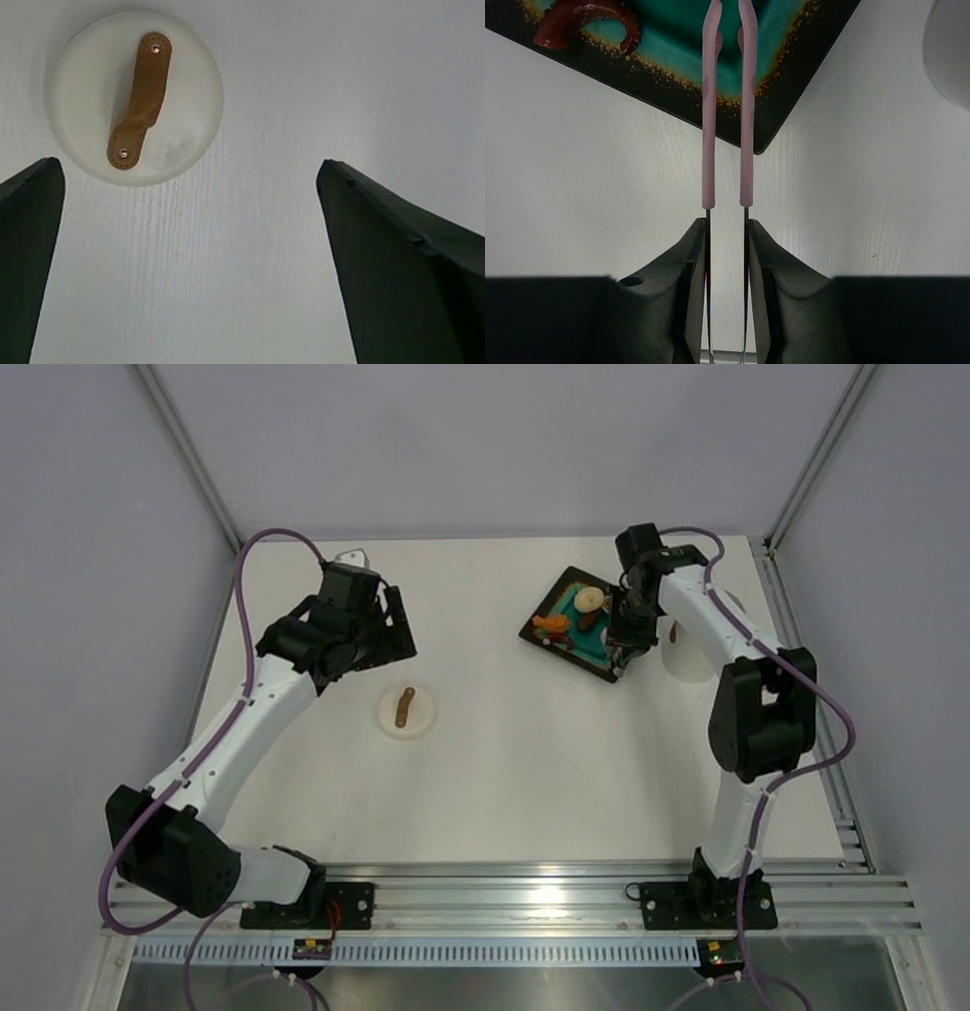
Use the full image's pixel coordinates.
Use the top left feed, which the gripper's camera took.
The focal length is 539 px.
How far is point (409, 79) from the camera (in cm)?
37.8
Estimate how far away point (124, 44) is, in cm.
31.3
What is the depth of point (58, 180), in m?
0.146
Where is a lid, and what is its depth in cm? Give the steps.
Pixel: (178, 115)
Endpoints: (71, 158), (199, 39)
Size in the image = √((199 − 71)² + (158 − 39)²) = 175 px
Real size ≈ 10.5 cm
Depth = focal length × real size / size in the image = 539 × 10.5 / 175 = 32.3 cm
